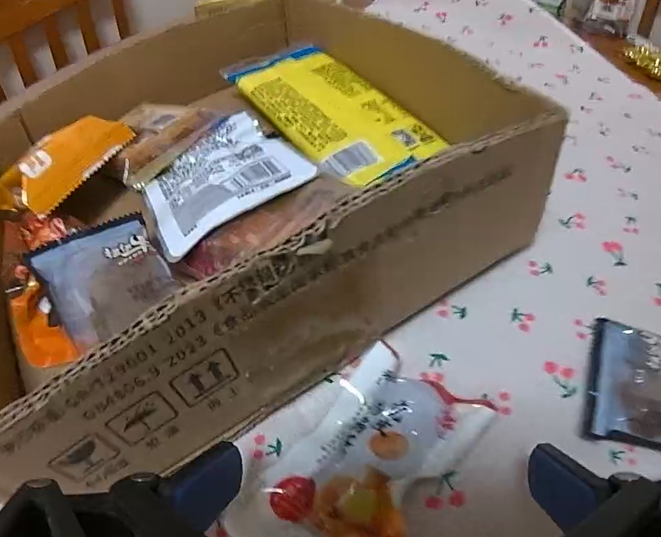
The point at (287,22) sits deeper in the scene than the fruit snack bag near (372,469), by 16.8cm.
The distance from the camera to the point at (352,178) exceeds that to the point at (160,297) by 5.4cm.
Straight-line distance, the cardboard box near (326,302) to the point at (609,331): 12.1cm.
